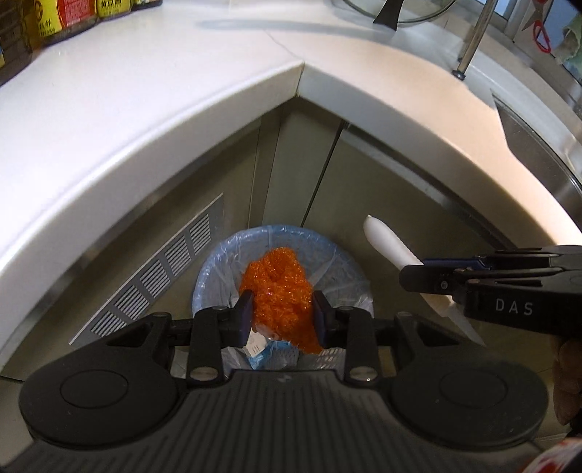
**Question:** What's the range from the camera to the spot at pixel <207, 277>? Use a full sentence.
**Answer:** Judging by eye, the spot at pixel <207, 277> is 34.4 cm from the camera.

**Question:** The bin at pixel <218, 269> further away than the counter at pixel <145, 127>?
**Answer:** Yep

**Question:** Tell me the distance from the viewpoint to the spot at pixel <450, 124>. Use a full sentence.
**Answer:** The z-distance from the camera to the spot at pixel <450, 124> is 21.1 cm.

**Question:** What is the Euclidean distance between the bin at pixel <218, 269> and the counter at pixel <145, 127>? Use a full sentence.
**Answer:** Taking depth into account, the bin at pixel <218, 269> and the counter at pixel <145, 127> are 25.5 cm apart.

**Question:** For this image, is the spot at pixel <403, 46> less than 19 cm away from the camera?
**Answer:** Nope

